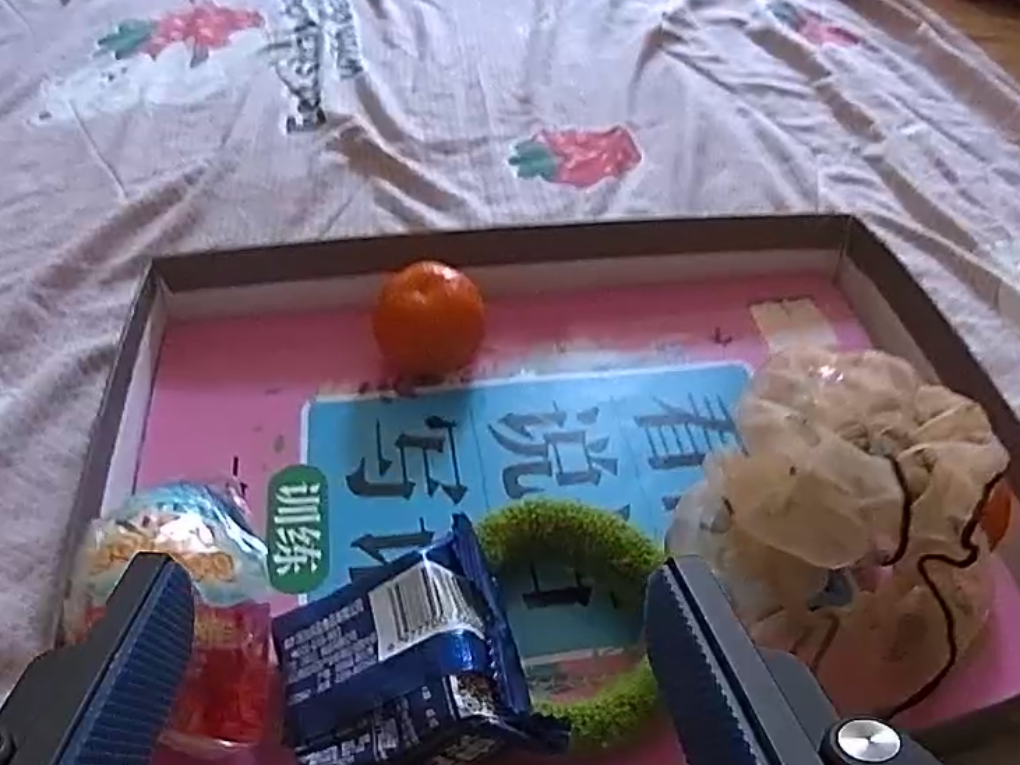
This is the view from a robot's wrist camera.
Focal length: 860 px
Trimming the picture strip by strip from its top, does the mandarin at (429, 314) survive longer than the foil-wrapped toy egg at (235, 659)?
A: no B: yes
Answer: A: no
If the gripper always grabs whichever remaining object is closest to the camera, would it grab the mandarin at (429, 314) earlier than the gauzy drawstring pouch?
A: yes B: no
Answer: B: no
Imagine walking toward the camera from a point far beyond both objects along its line of sight. Which would you reach first, the gauzy drawstring pouch or the mandarin at (429, 314)?
A: the gauzy drawstring pouch B: the mandarin
Answer: B: the mandarin
Between the mandarin at (429, 314) and the gauzy drawstring pouch, which has the smaller pixel column number, counting from the image's left edge: the mandarin at (429, 314) or the gauzy drawstring pouch?
A: the gauzy drawstring pouch B: the mandarin
Answer: B: the mandarin
Suppose the blue snack packet at (401, 667) stays put and the foil-wrapped toy egg at (235, 659) is blown away from it. Would the foil-wrapped toy egg at (235, 659) drift to the right in the photo?
A: yes B: no
Answer: B: no
Suppose the foil-wrapped toy egg at (235, 659) stays put and the mandarin at (429, 314) is blown toward it. Would the mandarin at (429, 314) drift to the right in the photo?
A: yes B: no
Answer: B: no
